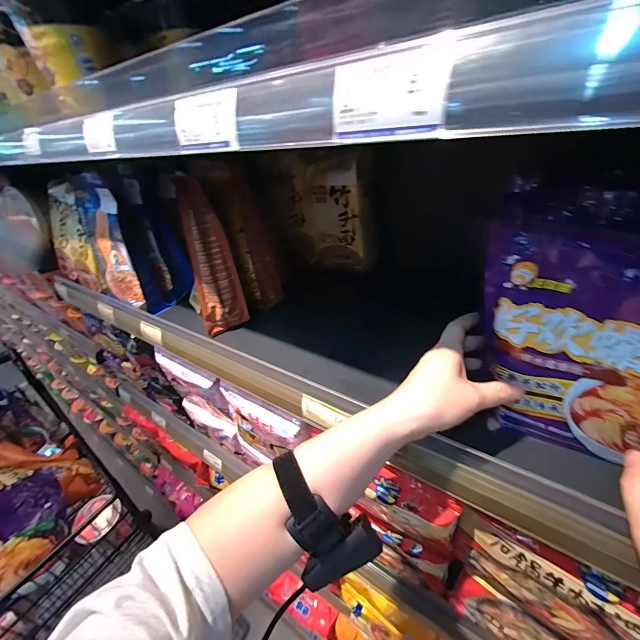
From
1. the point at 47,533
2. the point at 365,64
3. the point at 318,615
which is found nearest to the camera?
the point at 365,64

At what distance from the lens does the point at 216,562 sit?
0.246 m

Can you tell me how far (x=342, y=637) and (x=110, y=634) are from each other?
889 millimetres

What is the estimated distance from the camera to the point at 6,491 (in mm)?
673

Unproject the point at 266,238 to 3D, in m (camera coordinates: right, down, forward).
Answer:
(-0.094, -0.143, 0.573)

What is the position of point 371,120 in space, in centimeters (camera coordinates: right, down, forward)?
(2.9, -11.3, 18.5)

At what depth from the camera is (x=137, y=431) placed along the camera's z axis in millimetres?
1328

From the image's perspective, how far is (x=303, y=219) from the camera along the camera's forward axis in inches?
27.51

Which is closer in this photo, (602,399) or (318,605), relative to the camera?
(602,399)

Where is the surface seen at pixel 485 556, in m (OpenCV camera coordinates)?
(0.189, 0.271, 0.374)

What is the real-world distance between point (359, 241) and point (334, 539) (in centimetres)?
49.4

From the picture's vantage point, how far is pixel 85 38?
14.96 inches

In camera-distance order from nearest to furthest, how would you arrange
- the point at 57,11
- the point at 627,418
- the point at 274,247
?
the point at 627,418
the point at 57,11
the point at 274,247

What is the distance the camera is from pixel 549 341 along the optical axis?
27.9cm

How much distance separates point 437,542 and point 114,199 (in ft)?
2.374

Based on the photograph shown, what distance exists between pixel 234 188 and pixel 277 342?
24.5cm

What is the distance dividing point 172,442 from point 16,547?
0.362 m

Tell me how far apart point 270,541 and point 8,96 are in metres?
0.784

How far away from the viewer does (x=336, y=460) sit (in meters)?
0.264

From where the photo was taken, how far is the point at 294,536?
25.4cm

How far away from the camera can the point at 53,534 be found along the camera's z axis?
705mm

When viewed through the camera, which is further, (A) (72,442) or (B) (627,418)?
(A) (72,442)

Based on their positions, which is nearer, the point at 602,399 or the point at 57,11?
the point at 602,399
